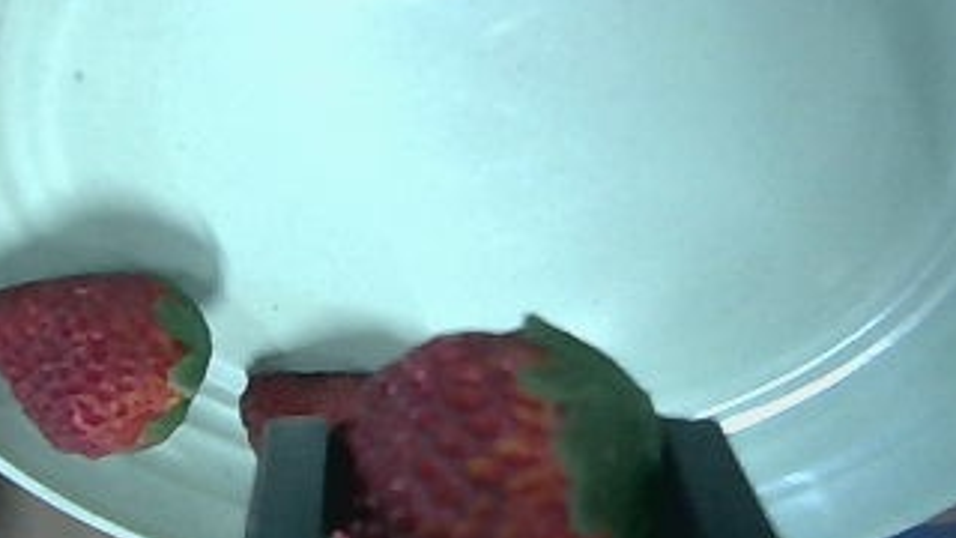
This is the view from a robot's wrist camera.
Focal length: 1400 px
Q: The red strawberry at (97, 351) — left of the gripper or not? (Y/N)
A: Y
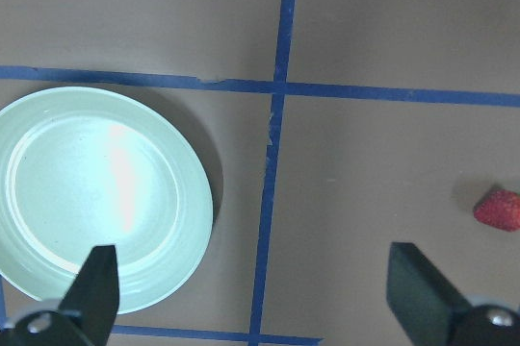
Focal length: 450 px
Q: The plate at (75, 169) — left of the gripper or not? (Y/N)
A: Y
